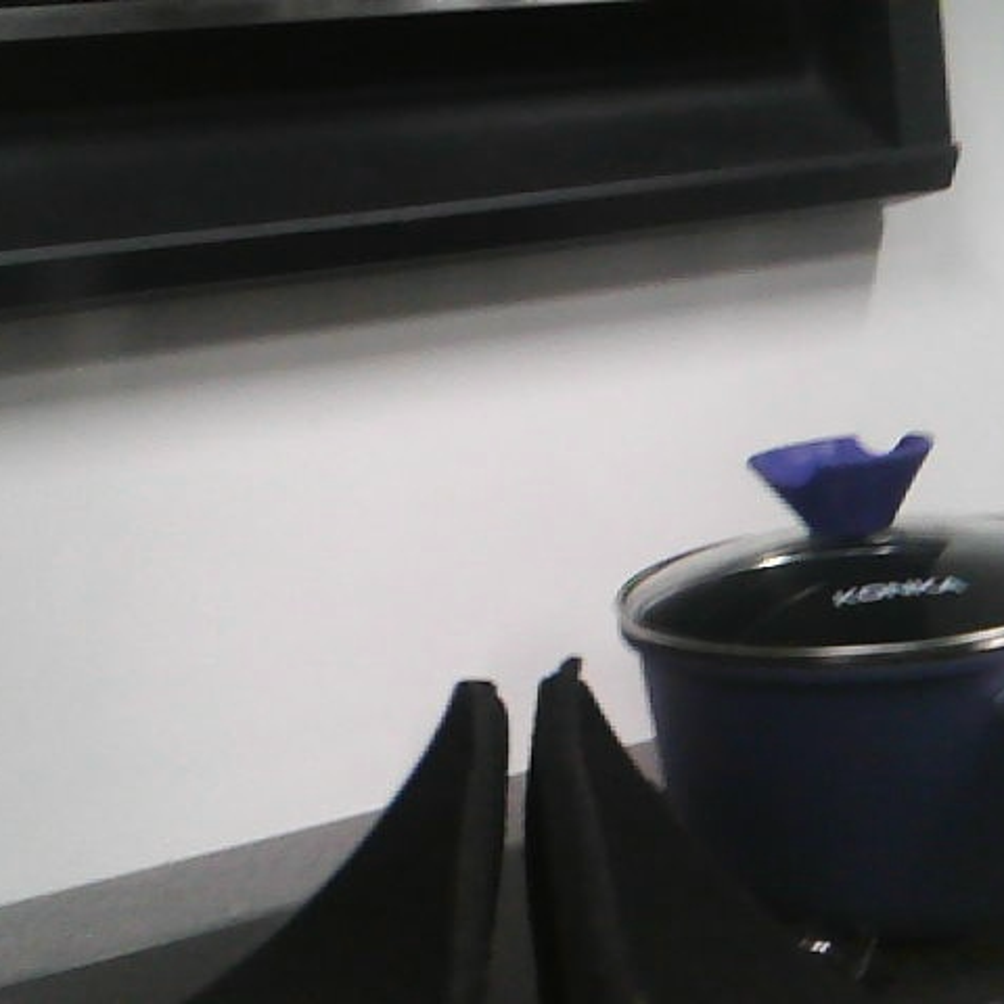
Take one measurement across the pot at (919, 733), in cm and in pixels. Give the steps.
Physical size: about 16.1 cm
Opposite edges: (847, 438), (983, 928)
Size in the image = sqrt((983 - 847)^2 + (928 - 438)^2) = 509 px
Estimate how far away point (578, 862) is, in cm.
7.3
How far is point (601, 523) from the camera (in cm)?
61.5
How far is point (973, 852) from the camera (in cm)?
27.5
